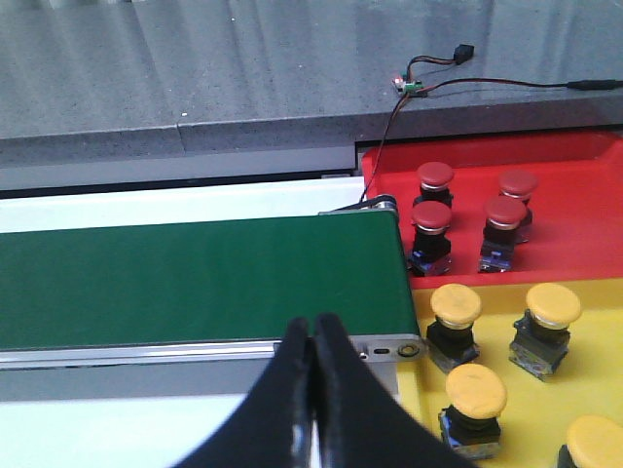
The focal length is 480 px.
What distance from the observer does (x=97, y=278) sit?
0.436m

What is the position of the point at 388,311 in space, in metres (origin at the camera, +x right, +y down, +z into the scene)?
(0.063, 0.070, 0.377)

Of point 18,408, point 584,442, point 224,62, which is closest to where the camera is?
point 584,442

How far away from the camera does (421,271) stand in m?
0.478

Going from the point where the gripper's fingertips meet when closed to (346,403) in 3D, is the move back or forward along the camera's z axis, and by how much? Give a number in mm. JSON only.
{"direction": "back", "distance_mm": 40}

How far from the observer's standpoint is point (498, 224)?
1.467 ft

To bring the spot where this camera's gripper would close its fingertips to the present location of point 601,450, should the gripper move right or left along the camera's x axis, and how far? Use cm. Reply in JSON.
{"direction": "right", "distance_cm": 16.3}

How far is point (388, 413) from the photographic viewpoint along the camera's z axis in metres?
0.073

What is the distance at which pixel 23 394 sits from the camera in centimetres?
43.2

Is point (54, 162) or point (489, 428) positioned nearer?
point (489, 428)

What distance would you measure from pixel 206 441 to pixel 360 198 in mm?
499

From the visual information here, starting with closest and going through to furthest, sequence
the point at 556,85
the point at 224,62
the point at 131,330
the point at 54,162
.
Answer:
the point at 131,330 → the point at 556,85 → the point at 54,162 → the point at 224,62

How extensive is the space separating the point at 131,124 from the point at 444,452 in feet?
2.034

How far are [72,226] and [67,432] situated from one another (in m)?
0.296

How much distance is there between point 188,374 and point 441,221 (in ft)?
0.877

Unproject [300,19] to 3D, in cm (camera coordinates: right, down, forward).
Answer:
(-1.5, -37.4, 89.1)

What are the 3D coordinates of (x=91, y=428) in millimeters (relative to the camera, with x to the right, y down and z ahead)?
(-180, 170, 402)

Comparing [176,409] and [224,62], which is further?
[224,62]

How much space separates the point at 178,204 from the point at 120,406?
11.35 inches

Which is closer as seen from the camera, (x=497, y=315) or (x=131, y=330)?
(x=131, y=330)

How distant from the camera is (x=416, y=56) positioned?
71.1 centimetres

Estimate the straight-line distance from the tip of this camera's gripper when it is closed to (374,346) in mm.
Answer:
256

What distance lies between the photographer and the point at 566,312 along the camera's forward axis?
0.352 metres

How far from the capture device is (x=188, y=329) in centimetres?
38.1

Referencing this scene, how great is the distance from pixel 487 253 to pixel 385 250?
114mm

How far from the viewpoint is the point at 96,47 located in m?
0.867

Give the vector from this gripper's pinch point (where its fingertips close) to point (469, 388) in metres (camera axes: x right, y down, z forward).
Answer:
(0.102, 0.076, 0.198)
